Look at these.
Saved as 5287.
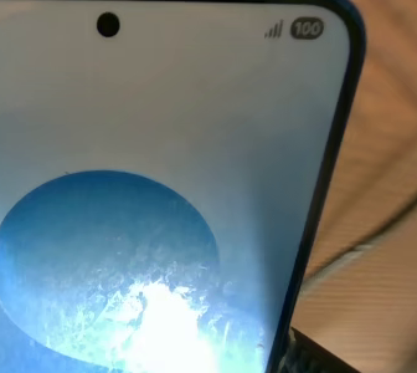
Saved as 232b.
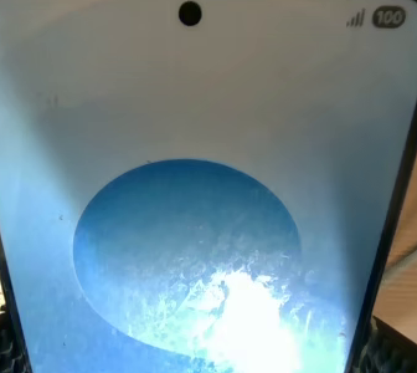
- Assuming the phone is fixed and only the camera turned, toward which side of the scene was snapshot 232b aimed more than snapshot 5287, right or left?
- Left.
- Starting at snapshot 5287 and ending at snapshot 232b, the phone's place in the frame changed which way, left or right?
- Right.
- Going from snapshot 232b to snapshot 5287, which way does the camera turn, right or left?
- Right.
